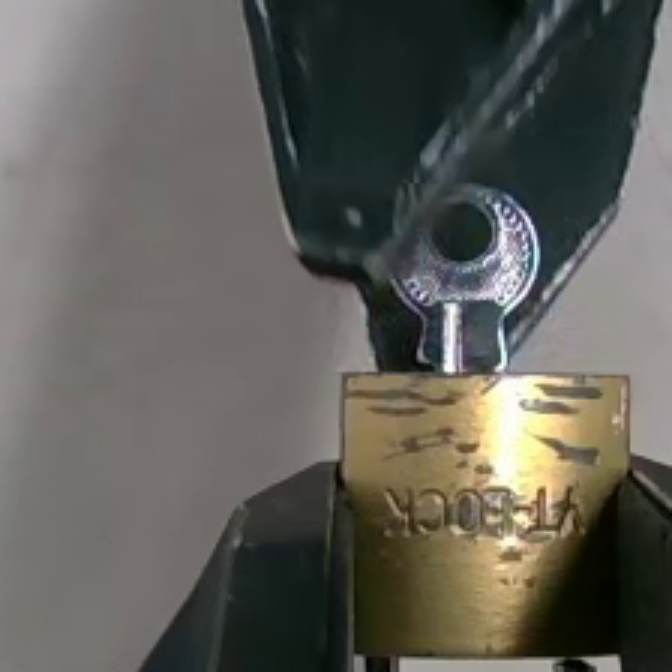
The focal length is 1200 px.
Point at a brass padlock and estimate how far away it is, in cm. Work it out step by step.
Position in the image: (481, 475)
Endpoints: (486, 376), (486, 655)
Size in pixels = 655 - 376 = 279 px
Actual size ≈ 2.2 cm
Distance from the camera = focal length * actual size / size in pixels = 1200 * 2.2 / 279 = 9.5 cm
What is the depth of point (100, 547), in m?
0.184
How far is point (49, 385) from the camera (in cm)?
19.5
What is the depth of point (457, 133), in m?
0.089
